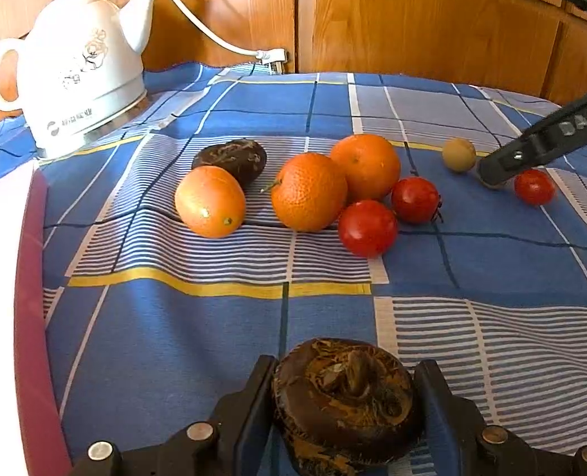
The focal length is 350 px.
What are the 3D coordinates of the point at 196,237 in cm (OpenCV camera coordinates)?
(-5.1, -0.1, 17.7)

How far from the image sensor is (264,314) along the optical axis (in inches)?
5.47

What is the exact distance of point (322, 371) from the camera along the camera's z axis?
0.302ft

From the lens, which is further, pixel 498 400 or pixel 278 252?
pixel 278 252

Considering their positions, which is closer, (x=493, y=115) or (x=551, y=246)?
(x=551, y=246)

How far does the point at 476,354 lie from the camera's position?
0.114 m

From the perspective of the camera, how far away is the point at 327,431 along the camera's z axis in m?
0.080

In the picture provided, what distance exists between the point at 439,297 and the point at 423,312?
0.013 m

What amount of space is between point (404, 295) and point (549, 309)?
0.253ft

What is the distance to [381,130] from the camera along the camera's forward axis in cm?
27.6

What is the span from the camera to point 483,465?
0.180ft

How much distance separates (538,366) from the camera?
108mm

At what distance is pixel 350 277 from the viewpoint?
0.152 m

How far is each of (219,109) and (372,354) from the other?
28.3 cm

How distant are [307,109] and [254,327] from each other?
0.236 m

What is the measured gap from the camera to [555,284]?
0.474 feet

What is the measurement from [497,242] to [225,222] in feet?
0.482

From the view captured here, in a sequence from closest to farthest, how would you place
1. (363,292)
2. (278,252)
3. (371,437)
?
1. (371,437)
2. (363,292)
3. (278,252)

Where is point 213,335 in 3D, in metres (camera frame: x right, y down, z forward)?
(-0.033, 0.038, 0.132)

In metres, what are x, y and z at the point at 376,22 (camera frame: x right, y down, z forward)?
(0.098, -0.296, 0.395)

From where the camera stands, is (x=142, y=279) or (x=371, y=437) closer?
(x=371, y=437)

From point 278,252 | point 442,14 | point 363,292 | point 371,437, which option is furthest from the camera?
point 442,14

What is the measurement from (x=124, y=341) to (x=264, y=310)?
0.207ft
